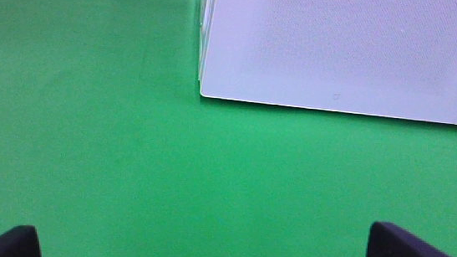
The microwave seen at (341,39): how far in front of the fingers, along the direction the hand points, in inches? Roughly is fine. 9in.
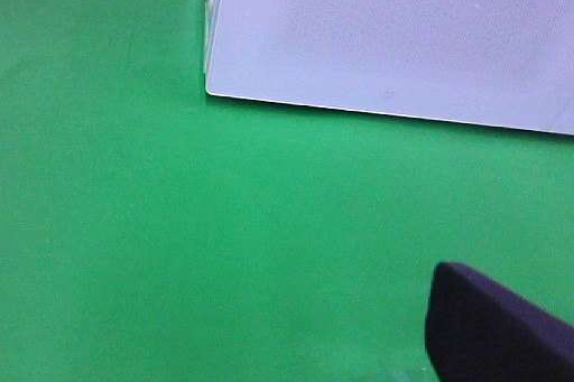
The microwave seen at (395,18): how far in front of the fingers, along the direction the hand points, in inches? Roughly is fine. 9in.
